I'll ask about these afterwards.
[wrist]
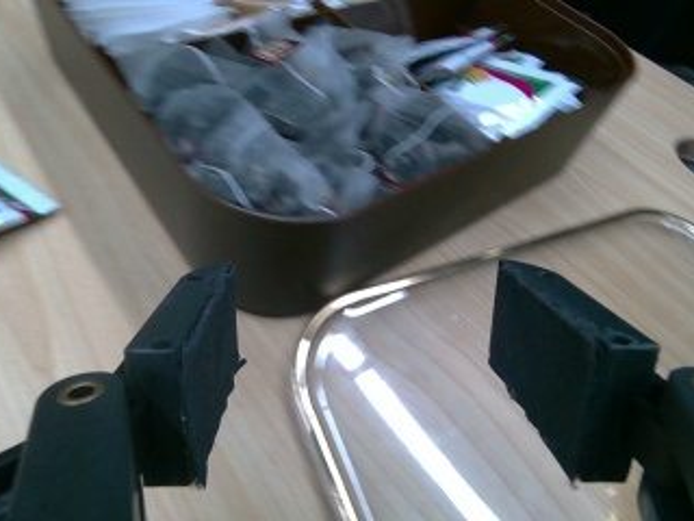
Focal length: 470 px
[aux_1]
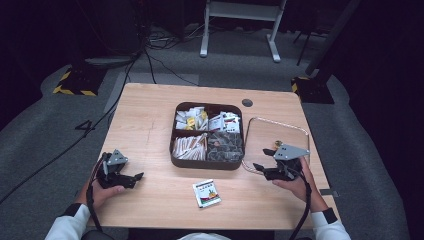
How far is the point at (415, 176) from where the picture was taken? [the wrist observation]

Somewhere near 20.1 centimetres.

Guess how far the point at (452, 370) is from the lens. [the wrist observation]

I'd say 19.7 centimetres.

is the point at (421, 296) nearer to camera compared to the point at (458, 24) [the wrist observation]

yes

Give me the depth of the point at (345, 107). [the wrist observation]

Estimated at 19.9 centimetres.

